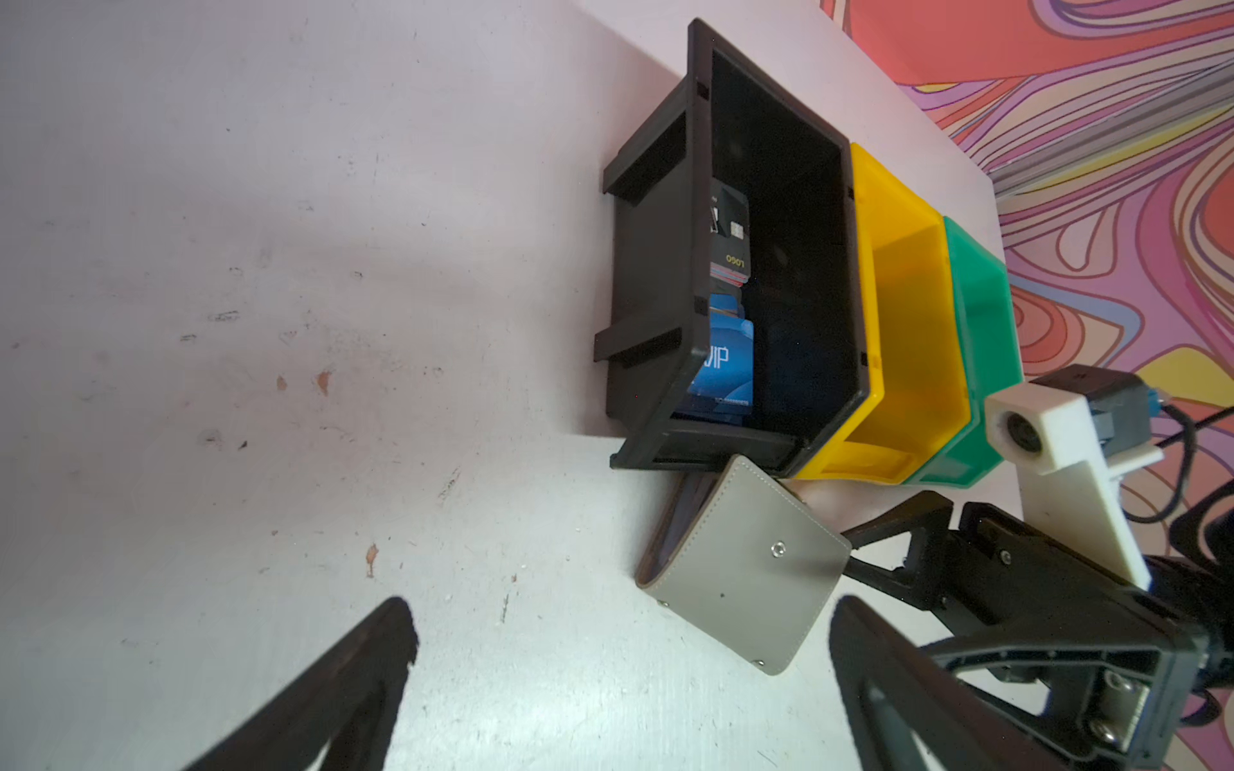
(1) Before I do anything, I need to know how wide the black bin at (730, 130) is. Answer in centimetres.
Solution: About 12.9 centimeters, judging by the image.
(2) Find which of the yellow bin at (910, 416) and the black bin at (730, 130) lies farther from the camera.
Solution: My answer is the yellow bin.
(3) Between the black bin at (730, 130) and the yellow bin at (910, 416), what's the distance in centimetres?
Solution: I'd say 22.0 centimeters.
